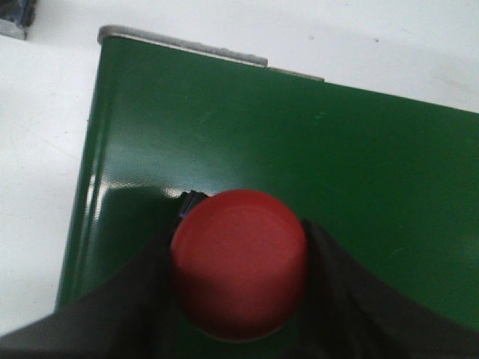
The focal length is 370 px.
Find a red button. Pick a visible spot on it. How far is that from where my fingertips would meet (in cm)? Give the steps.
Where the fingertips would meet: at (238, 269), depth ≈ 11.6 cm
Red button: at (240, 248), depth ≈ 9.8 cm
Ahead = object depth - fingertip depth = 9.8 - 11.6 = -1.8 cm
Right of the fingertips ≈ 0.1 cm
Down from the fingertips ≈ -1.1 cm
Distance = √(ahead² + right² + down²) = √((-1.8)² + 0.1² + (-1.1)²) = 2.1 cm
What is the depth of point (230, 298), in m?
0.10
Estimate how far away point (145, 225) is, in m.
0.17
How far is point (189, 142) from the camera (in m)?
0.17
